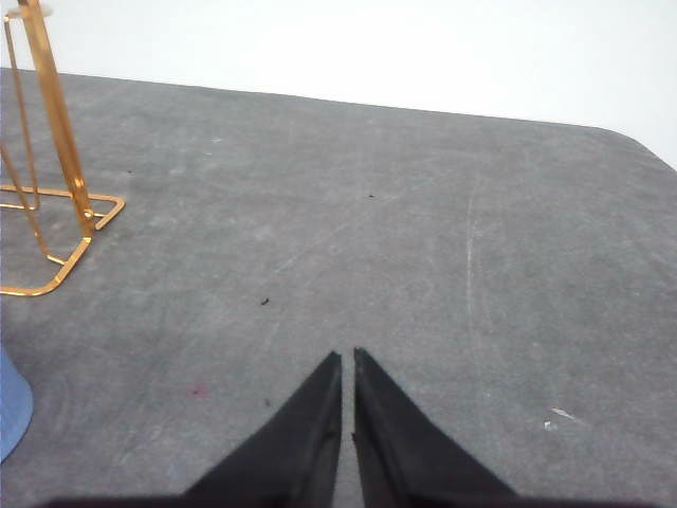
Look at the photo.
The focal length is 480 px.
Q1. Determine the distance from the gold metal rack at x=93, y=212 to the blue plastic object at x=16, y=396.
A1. 196 mm.

